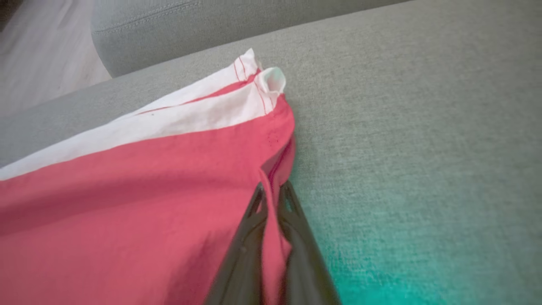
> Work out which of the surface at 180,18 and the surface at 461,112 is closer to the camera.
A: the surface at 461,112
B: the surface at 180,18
A
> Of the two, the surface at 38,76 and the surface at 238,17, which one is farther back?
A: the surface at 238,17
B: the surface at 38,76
B
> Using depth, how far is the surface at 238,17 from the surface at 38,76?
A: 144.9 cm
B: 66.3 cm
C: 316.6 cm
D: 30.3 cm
A
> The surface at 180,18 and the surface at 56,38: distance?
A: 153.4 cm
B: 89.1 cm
A
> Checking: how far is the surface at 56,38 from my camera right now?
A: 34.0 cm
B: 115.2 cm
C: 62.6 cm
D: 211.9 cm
B
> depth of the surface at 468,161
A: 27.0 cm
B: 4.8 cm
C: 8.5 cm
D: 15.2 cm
C
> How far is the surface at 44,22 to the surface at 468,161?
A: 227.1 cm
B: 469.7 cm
A
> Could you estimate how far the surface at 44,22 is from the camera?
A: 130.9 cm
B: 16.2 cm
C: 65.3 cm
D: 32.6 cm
A
